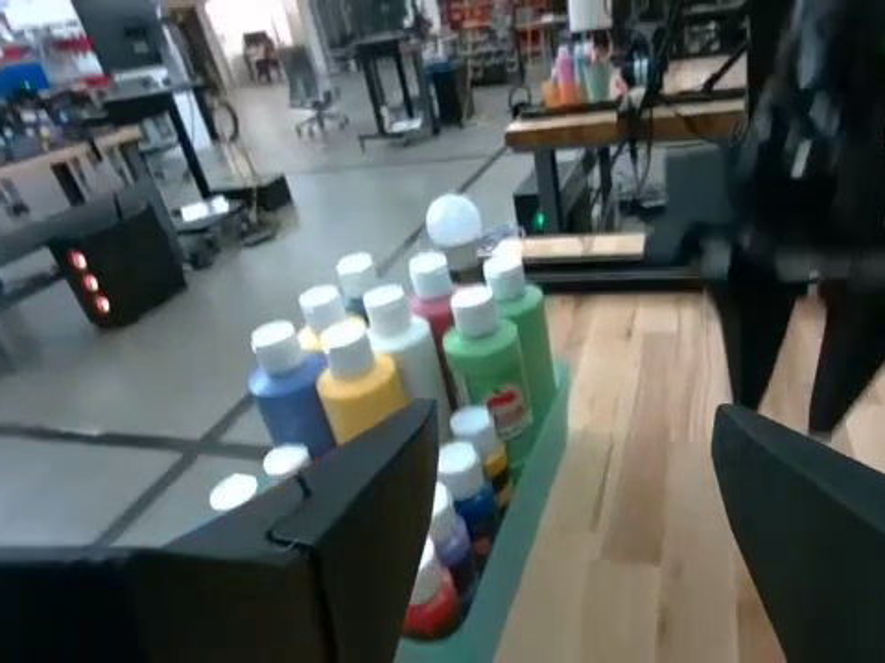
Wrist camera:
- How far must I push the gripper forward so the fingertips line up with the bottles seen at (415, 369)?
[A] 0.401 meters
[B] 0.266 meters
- B
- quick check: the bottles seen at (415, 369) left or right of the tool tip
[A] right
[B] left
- B
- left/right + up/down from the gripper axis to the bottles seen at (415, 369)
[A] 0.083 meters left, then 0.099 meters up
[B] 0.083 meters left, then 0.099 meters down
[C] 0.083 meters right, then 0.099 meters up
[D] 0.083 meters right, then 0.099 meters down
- B
